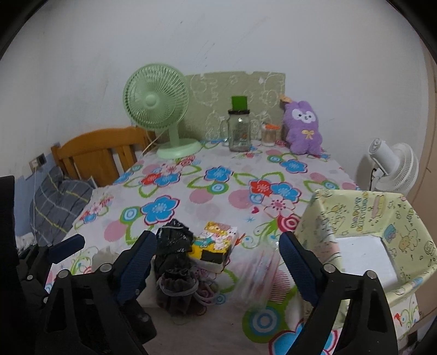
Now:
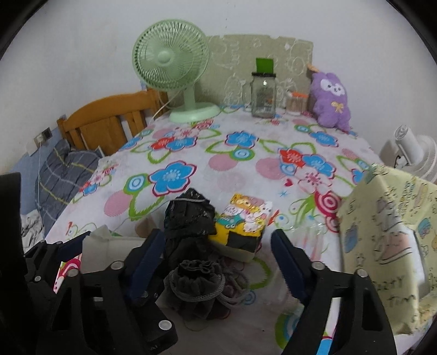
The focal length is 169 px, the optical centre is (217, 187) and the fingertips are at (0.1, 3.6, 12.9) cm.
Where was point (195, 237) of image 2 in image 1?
[177, 253]
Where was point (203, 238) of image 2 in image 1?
[182, 254]
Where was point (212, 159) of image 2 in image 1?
[193, 193]
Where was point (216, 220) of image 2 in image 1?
[193, 242]
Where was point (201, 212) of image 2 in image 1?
[181, 236]
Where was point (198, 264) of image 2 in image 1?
[178, 270]
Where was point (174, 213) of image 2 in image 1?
[162, 237]
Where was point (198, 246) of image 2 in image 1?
[179, 260]
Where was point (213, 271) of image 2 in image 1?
[189, 275]
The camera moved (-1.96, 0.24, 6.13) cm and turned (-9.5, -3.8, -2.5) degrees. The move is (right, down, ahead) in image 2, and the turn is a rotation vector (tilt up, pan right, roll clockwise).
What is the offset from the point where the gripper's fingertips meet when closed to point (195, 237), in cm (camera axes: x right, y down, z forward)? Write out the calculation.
Match in image 1: (177, 253)
Lens distortion: too large to triangulate
Estimated depth ~ 14.7 cm
Right of the camera ~ -1.9 cm
Down from the camera ~ 4.5 cm
From the fingertips = (right, down, depth) - fingertips = (-1.9, 4.5, 14.7) - (0.1, 3.6, 12.9) = (-2.0, 0.9, 1.8) cm
Between the fingers? maybe
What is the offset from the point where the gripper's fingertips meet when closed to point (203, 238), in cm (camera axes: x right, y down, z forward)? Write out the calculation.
Match in image 1: (182, 254)
Lens distortion: too large to triangulate
Estimated depth ~ 14.9 cm
Right of the camera ~ -1.2 cm
Down from the camera ~ 4.7 cm
From the fingertips = (right, down, depth) - fingertips = (-1.2, 4.7, 14.9) - (0.1, 3.6, 12.9) = (-1.3, 1.1, 2.0) cm
Between the fingers? no
